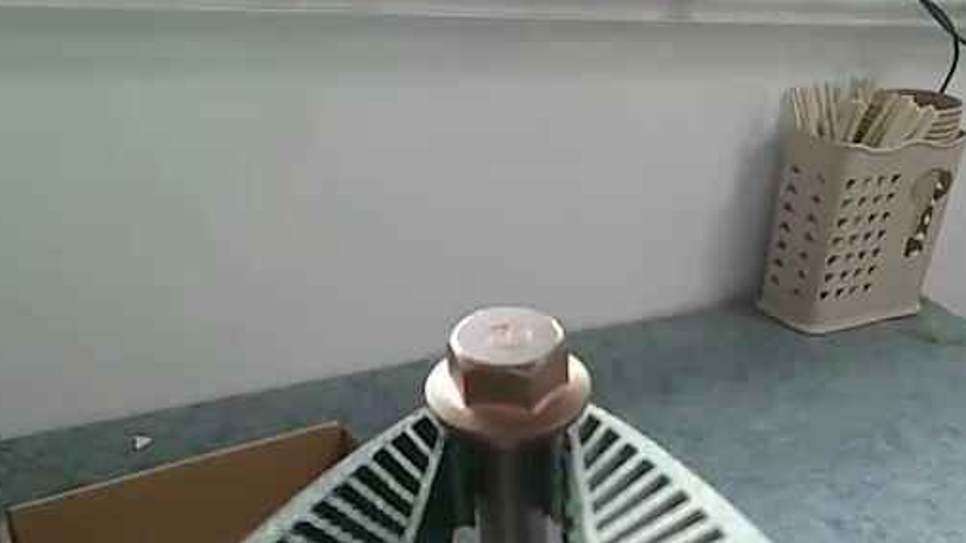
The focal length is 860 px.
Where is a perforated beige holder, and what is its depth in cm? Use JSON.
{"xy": [860, 208], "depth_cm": 65.9}
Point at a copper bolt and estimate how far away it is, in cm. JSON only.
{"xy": [509, 385], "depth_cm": 11.3}
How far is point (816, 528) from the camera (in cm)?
47.7
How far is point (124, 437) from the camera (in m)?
0.498
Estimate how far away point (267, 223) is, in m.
0.513
